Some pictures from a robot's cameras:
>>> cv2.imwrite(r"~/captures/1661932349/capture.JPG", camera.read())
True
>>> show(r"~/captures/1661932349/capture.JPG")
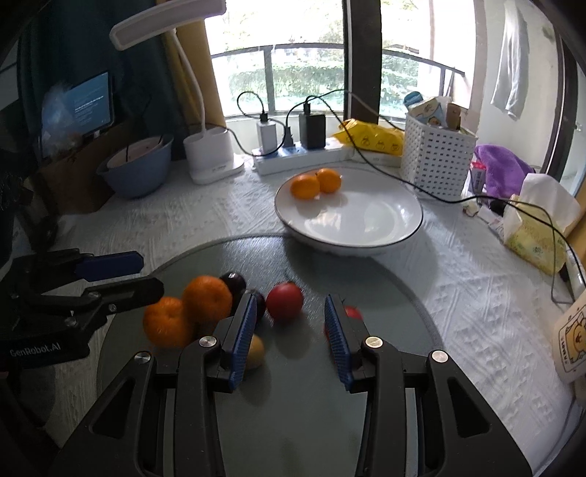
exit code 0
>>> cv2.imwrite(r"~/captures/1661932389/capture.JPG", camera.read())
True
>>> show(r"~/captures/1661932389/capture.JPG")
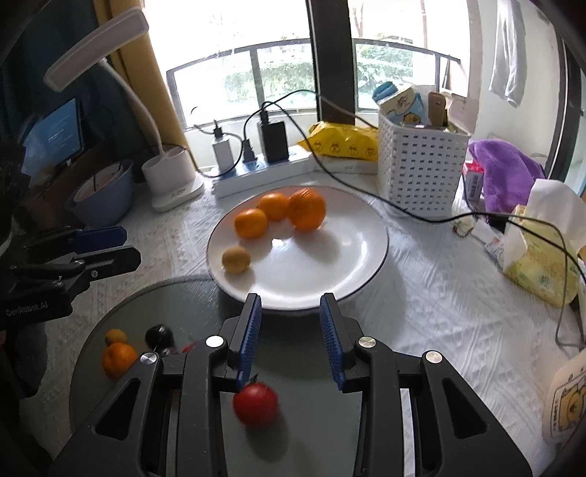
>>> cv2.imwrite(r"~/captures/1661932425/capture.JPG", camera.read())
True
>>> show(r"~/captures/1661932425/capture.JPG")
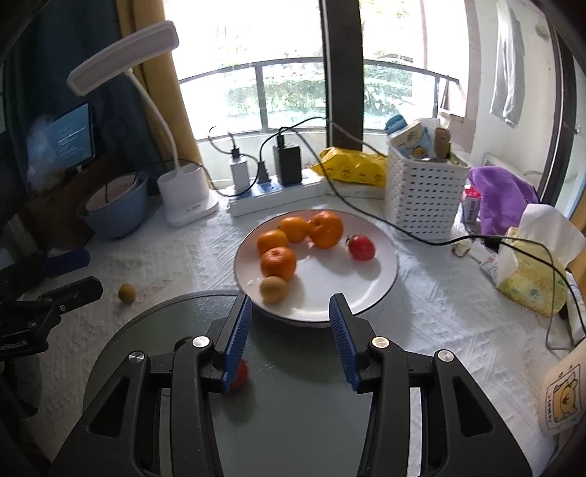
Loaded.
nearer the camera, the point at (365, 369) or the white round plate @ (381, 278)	the point at (365, 369)
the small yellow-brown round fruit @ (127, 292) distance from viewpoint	22.5 centimetres
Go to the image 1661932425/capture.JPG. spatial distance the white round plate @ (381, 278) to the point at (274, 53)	183.3 centimetres
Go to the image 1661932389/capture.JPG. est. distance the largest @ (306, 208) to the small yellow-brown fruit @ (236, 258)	8.8 centimetres
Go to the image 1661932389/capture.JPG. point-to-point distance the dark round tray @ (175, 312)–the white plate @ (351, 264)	17.7 centimetres
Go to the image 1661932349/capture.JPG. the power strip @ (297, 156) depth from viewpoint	37.4 centimetres
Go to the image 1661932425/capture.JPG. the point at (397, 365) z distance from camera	6.3 centimetres
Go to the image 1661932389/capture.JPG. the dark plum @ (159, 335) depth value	15.2 centimetres
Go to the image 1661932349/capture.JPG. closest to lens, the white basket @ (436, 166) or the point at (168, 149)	the white basket @ (436, 166)
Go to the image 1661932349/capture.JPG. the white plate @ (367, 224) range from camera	25.3 centimetres
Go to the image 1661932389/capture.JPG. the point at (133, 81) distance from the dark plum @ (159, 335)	39.0 centimetres
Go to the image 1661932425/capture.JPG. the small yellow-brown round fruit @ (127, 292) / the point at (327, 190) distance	35.5 centimetres
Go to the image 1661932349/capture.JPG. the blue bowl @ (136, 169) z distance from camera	29.5 centimetres
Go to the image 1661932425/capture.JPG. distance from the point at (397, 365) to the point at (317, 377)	12.2 centimetres
